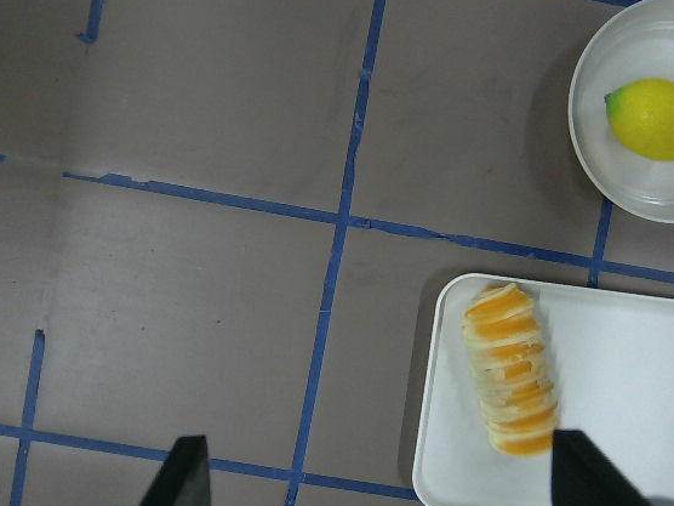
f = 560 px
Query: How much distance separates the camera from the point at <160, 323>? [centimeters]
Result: 50.6
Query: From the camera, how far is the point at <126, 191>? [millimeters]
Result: 497
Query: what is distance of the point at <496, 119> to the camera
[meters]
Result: 0.507
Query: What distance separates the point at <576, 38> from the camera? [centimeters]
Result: 50.5
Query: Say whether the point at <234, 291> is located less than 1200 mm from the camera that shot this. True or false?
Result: True
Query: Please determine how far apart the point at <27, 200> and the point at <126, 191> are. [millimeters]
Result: 87
